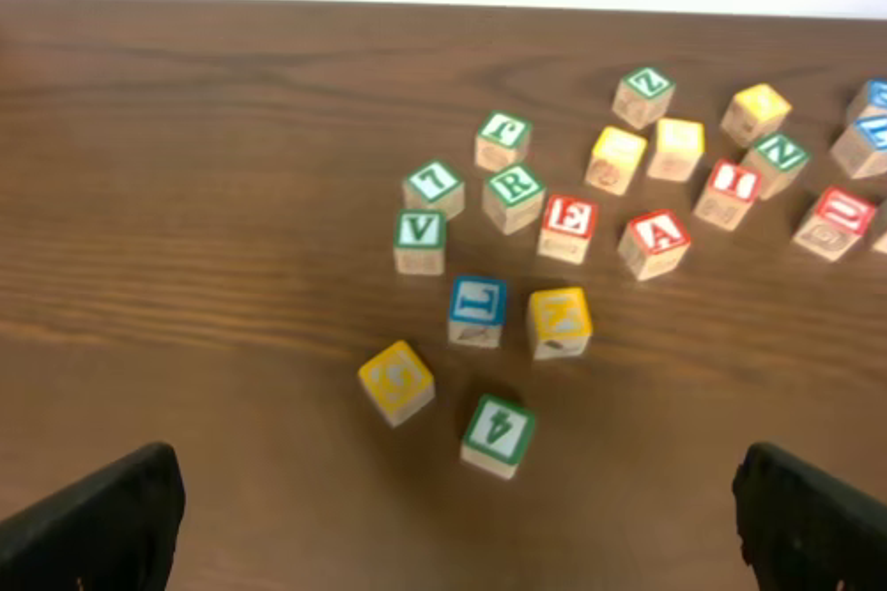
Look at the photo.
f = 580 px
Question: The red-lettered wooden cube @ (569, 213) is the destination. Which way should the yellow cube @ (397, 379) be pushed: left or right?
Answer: Right

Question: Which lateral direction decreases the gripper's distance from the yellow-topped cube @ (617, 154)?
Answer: Right

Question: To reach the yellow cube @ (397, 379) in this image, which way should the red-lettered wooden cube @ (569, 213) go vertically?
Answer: Down

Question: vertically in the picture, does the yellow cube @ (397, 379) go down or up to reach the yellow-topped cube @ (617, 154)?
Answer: Up

